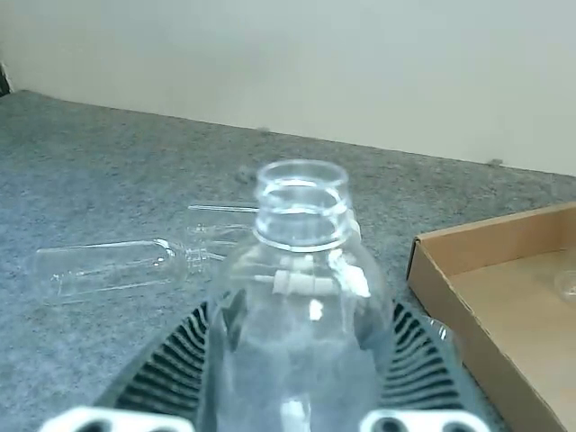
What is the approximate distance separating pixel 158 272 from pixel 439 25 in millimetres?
335

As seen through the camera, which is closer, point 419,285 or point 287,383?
point 287,383

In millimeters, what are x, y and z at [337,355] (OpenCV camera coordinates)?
(9, 33, 95)

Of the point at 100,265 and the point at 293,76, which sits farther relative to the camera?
the point at 293,76

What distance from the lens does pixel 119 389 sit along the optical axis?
7.5 cm

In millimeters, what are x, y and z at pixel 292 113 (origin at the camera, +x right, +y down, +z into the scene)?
(-8, -126, 497)

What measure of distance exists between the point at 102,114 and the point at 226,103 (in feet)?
0.639

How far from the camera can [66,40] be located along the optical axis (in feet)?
1.884

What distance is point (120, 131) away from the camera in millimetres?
530

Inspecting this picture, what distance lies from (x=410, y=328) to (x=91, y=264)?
291 mm

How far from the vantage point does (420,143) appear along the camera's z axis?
0.453 metres

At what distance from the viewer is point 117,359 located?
246 millimetres

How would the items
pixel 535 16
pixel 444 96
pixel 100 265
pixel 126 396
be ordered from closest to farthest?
pixel 126 396
pixel 100 265
pixel 535 16
pixel 444 96

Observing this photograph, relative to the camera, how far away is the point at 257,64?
1.573ft

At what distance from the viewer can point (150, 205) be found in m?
0.385

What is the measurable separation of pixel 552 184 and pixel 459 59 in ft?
0.498

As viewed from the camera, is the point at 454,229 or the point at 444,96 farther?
the point at 444,96

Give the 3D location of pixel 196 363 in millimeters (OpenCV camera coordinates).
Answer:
(-23, 33, 92)

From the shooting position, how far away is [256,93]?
500 millimetres

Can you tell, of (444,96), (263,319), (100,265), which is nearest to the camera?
(263,319)

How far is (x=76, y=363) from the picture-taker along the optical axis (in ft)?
0.803

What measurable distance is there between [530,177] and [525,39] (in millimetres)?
132

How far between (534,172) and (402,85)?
6.38 inches
